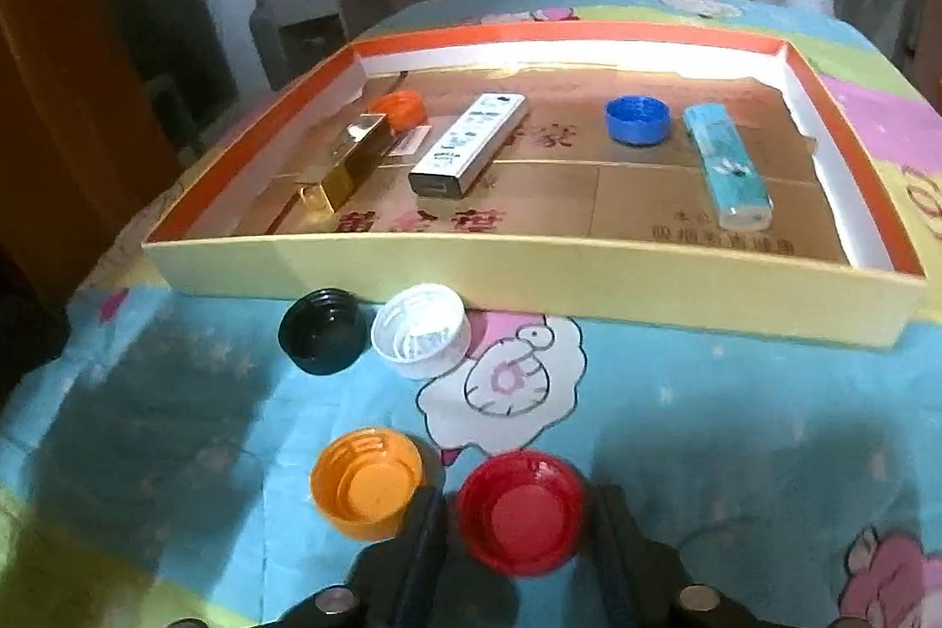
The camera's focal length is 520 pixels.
**What's the range from the camera to the black cap at (322, 330)?**
6.4 in

**Does the white cap at (420, 330) measure less than 3 in from side to side?**
yes

**What is the distance between the camera and the orange cap at (366, 482)?**
5.3 in

**Which is at a greater distance from the camera, the red cap at (522, 520) or the shallow cardboard tray?**
the shallow cardboard tray

